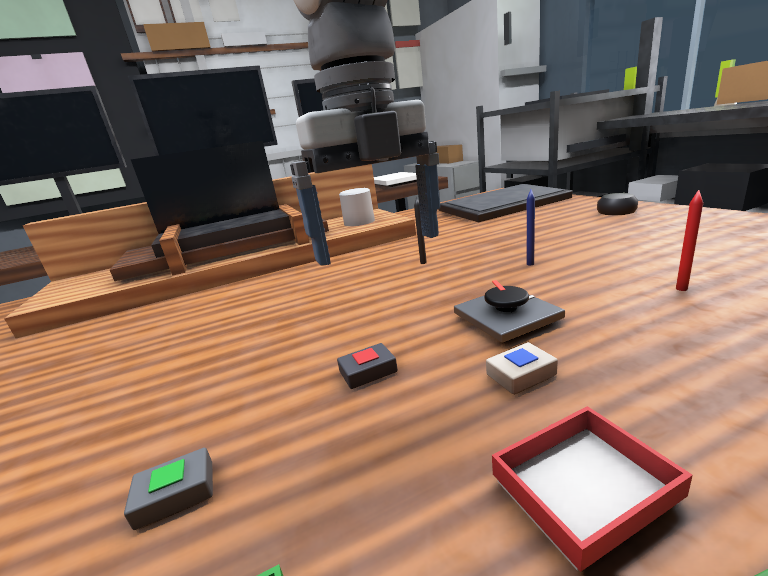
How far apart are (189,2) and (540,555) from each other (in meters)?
3.678

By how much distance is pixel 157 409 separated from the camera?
1.682 ft

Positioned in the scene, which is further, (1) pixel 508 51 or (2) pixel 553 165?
(1) pixel 508 51

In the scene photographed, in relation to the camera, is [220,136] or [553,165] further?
[553,165]

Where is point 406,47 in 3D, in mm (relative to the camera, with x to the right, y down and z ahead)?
(207, -2210, 3471)

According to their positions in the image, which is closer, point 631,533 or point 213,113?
point 631,533

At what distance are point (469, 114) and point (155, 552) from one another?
339.5 centimetres

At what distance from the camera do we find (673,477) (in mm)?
297

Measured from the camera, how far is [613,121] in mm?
2017

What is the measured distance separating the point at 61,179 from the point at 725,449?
2.158m

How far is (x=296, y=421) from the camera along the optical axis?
45.1 cm

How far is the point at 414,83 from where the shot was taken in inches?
141.68

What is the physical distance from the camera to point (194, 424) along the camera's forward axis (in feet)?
1.550

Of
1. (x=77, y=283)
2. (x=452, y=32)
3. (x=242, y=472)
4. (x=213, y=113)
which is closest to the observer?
(x=242, y=472)

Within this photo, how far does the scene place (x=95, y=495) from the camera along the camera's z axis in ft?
1.278

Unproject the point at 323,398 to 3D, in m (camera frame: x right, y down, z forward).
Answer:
(-0.078, 0.142, 0.484)

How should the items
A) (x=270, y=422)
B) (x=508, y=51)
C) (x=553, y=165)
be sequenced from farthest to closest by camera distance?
(x=508, y=51) → (x=553, y=165) → (x=270, y=422)

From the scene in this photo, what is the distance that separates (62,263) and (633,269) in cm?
140.4

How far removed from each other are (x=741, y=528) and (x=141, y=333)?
0.893 metres

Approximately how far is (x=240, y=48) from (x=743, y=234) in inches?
131.28

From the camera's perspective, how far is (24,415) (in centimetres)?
54.5

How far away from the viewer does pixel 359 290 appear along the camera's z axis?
806mm

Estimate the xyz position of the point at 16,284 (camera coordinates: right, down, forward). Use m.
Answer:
(-2.863, -0.027, 2.943)
